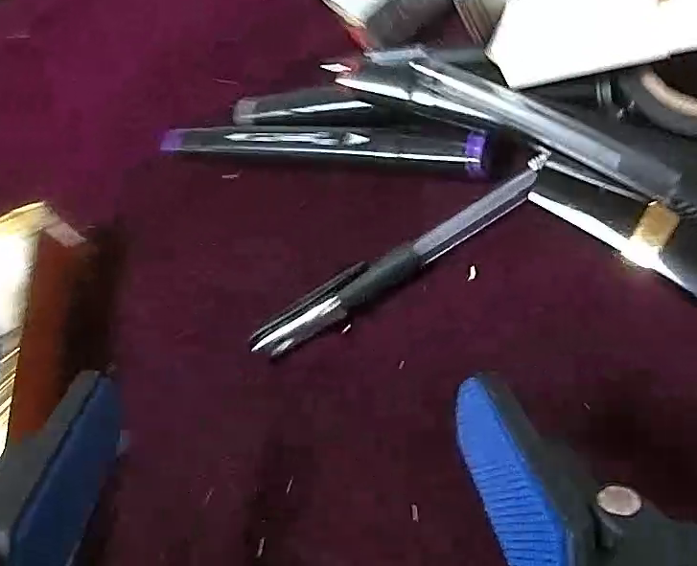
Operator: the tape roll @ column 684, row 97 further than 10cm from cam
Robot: Yes.
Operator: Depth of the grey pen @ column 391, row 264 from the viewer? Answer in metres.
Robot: 0.181m.
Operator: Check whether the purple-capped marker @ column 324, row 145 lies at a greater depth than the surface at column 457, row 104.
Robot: Yes.
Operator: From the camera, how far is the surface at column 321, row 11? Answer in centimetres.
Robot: 24.7cm.
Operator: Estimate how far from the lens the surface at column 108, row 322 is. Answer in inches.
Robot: 9.8in.
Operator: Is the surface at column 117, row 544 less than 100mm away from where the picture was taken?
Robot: No.
